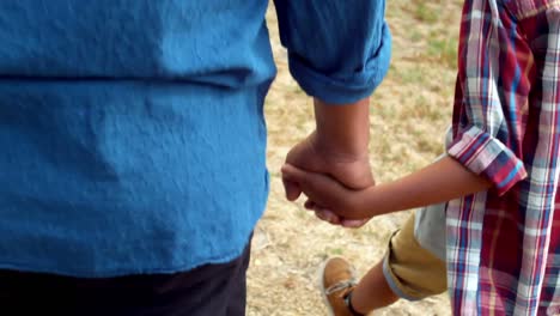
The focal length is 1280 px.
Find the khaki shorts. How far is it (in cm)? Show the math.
Pixel: (413, 266)
Edge pixels: (395, 232), (427, 296)
Span in the image = sqrt((427 - 395)^2 + (296 - 232)^2) = 72 px
Real span: about 12.0 cm
Depth = focal length * real span / span in the image = 1280 * 12.0 / 72 = 213.3 cm
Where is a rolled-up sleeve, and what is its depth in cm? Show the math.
Pixel: (487, 158)
Edge pixels: (456, 137), (521, 180)
Span in the image = sqrt((521 - 456)^2 + (180 - 137)^2) = 78 px
Real span: about 10.5 cm
Depth = focal length * real span / span in the image = 1280 * 10.5 / 78 = 172.3 cm
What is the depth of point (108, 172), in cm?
123.1
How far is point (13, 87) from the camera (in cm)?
120.8
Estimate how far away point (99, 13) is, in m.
1.196
